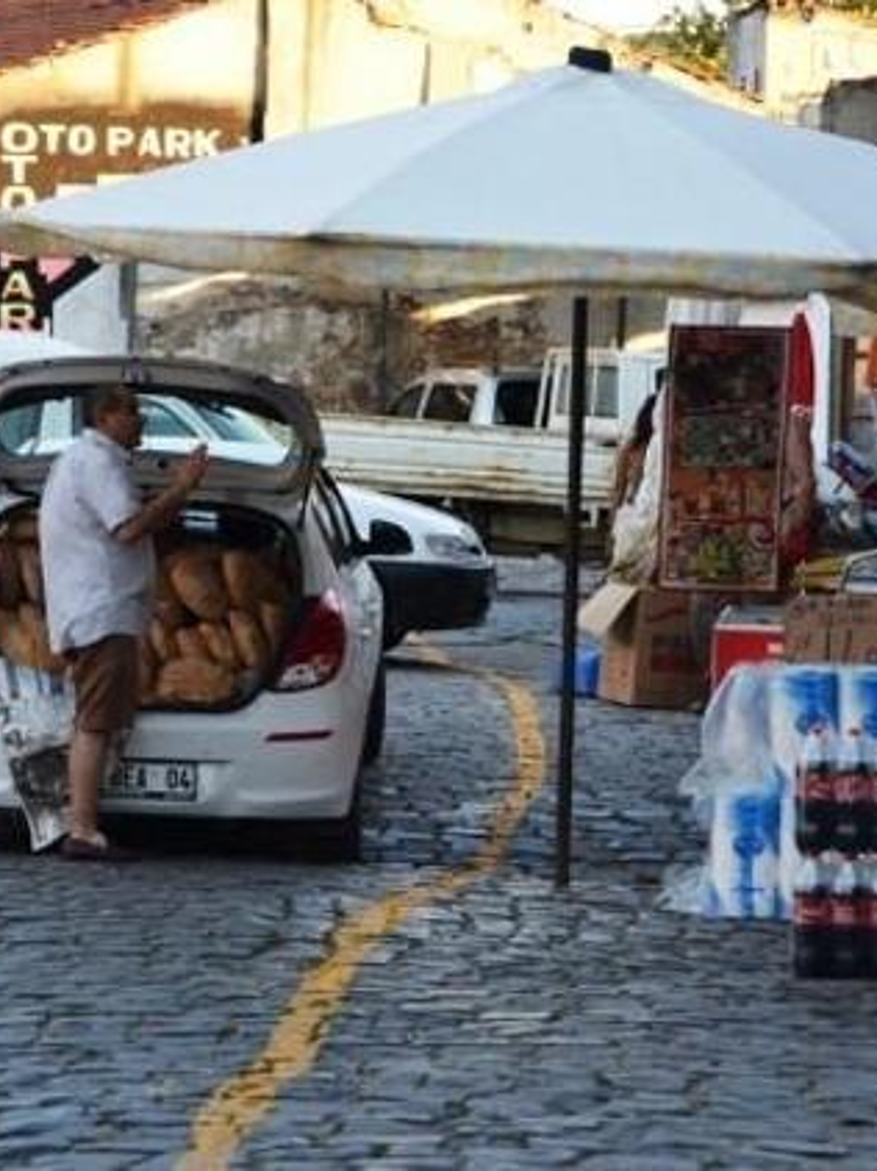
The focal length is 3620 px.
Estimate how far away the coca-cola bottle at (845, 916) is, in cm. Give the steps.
Edge pixels: (844, 857), (844, 977)
Real size ~ 34.8 cm
Size in pixels = 977 - 857 = 120 px
Distance = focal length * real size / size in pixels = 3620 * 34.8 / 120 = 1049.8 cm
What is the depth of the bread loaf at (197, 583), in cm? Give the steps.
Edge pixels: (201, 546), (201, 620)
Real size ~ 27.2 cm
Size in pixels = 620 - 546 = 74 px
Distance = focal length * real size / size in pixels = 3620 * 27.2 / 74 = 1330.6 cm
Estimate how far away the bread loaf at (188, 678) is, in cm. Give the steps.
Edge pixels: (153, 679), (233, 683)
Real size ~ 28.8 cm
Size in pixels = sqrt((233 - 153)**2 + (683 - 679)**2) = 80 px
Distance = focal length * real size / size in pixels = 3620 * 28.8 / 80 = 1303.2 cm
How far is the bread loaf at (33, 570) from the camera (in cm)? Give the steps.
Edge pixels: (30, 542), (38, 605)
Real size ~ 23.5 cm
Size in pixels = sqrt((38 - 30)**2 + (605 - 542)**2) = 64 px
Distance = focal length * real size / size in pixels = 3620 * 23.5 / 64 = 1329.2 cm
